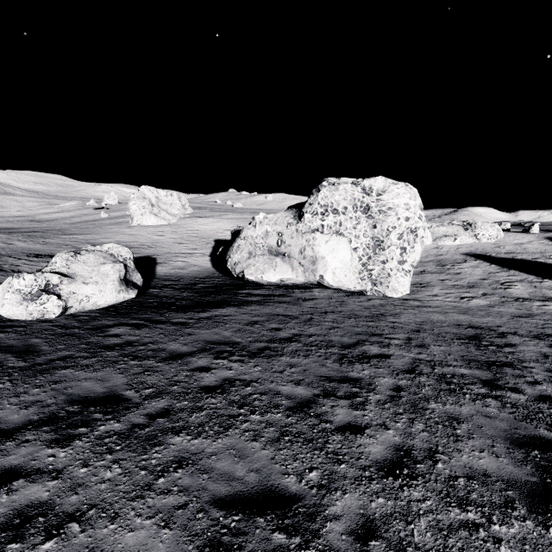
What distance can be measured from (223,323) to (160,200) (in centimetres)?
5745

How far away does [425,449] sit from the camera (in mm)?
5234

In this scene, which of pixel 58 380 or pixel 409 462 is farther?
pixel 58 380

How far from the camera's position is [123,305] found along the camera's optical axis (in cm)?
1342

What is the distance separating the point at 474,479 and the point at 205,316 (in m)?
10.2

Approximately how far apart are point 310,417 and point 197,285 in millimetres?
15792

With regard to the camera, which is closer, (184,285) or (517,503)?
(517,503)

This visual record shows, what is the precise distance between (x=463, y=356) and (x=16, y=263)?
31.1 meters

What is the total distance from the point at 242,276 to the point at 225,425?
14704 millimetres

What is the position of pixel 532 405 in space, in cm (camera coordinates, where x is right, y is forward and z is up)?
(647, 696, -327)

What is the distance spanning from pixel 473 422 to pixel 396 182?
14.2 metres

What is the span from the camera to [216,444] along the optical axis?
4980 millimetres

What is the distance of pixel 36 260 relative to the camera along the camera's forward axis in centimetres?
2503

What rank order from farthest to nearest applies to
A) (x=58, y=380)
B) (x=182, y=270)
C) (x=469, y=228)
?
1. (x=469, y=228)
2. (x=182, y=270)
3. (x=58, y=380)

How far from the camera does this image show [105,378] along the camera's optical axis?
22.4ft

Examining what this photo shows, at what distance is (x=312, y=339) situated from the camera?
10352 mm

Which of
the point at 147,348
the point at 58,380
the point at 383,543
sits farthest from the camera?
the point at 147,348

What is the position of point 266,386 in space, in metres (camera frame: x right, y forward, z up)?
(-0.23, 6.97, -2.80)

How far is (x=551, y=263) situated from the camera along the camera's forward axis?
25047mm

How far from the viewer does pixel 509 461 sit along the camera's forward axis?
5.09m

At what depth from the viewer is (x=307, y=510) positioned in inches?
154

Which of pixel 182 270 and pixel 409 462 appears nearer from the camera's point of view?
pixel 409 462

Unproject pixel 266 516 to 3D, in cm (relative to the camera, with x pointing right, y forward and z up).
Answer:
(-12, 379, -330)
